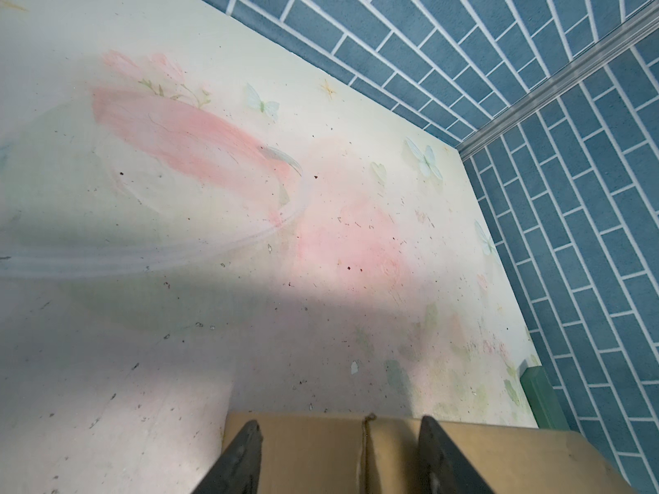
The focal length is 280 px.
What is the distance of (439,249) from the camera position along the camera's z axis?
47.6 centimetres

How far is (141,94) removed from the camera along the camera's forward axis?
9.79 inches

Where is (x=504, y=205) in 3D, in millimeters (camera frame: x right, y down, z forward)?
(461, -99, 724)

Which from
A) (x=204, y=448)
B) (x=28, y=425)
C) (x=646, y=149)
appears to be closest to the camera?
(x=28, y=425)

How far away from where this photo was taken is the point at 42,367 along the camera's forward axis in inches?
5.82

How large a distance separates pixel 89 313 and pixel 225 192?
0.433ft

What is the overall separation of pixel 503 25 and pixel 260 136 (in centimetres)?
48.1

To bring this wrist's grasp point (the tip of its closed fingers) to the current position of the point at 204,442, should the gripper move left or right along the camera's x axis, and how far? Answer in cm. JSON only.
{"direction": "left", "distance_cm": 8.3}

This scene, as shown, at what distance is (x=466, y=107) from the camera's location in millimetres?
665

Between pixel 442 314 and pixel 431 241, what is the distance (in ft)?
0.397

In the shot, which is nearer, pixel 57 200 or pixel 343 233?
pixel 57 200

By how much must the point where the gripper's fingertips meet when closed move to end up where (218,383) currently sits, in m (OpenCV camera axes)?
(-0.080, 0.032, 0.103)

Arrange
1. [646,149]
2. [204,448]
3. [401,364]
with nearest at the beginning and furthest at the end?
1. [204,448]
2. [401,364]
3. [646,149]

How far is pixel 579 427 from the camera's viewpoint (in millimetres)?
575

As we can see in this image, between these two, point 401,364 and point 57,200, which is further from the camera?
point 401,364

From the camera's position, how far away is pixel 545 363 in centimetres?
63.1

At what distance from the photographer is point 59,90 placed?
0.211 meters

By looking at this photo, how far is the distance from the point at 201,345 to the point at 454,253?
1.498ft

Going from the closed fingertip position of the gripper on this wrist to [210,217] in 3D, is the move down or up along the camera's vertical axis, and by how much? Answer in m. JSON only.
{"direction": "up", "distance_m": 0.081}

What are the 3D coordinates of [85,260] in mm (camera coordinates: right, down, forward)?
(-153, 8, 178)

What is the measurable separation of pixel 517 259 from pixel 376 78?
20.97 inches

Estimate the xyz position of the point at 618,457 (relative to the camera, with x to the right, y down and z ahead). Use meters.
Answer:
(0.600, 0.406, 0.524)

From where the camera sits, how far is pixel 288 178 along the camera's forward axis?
0.316 meters

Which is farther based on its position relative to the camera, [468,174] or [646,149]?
[468,174]

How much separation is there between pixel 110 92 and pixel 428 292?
1.326 ft

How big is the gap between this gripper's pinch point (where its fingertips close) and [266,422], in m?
0.049

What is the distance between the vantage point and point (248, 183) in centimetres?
28.0
